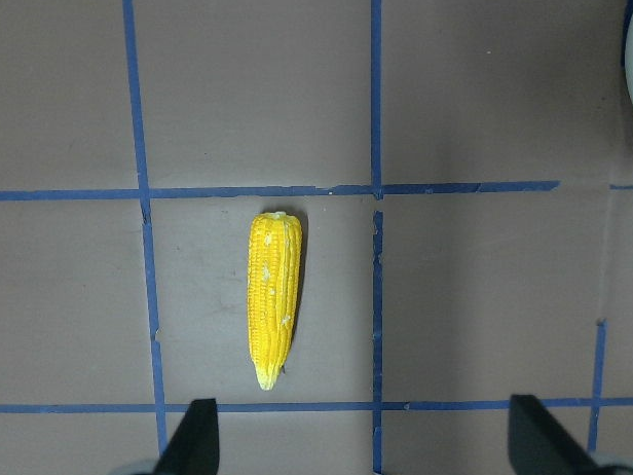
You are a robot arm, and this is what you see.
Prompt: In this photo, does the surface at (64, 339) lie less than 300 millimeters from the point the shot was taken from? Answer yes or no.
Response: No.

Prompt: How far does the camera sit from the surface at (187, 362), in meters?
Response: Approx. 0.524 meters.

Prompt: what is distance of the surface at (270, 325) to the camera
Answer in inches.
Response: Approx. 18.8 inches.

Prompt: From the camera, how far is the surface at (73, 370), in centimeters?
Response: Approx. 52.8 centimeters.

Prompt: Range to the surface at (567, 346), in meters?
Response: Approx. 0.509 meters.

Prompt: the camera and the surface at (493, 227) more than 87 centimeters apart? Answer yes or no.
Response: No.

